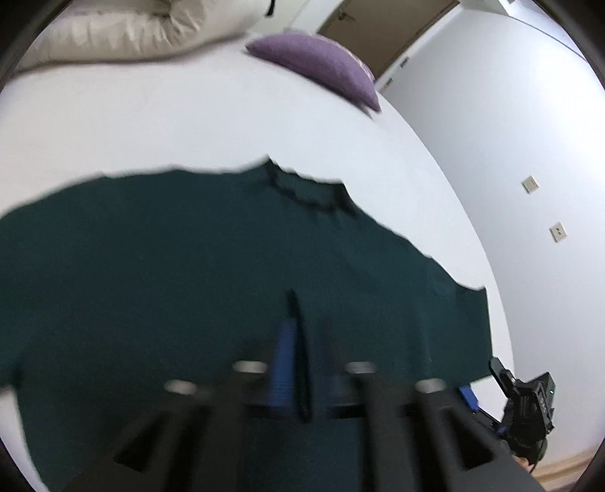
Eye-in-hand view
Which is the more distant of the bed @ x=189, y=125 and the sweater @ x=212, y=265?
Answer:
The bed
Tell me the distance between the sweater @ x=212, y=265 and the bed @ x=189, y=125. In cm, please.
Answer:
17.0 cm
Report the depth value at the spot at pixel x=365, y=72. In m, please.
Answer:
0.470 m
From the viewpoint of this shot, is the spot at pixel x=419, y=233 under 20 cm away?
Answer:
No
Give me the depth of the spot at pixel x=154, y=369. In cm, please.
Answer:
10.0 cm
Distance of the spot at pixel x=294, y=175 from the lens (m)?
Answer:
0.220 m
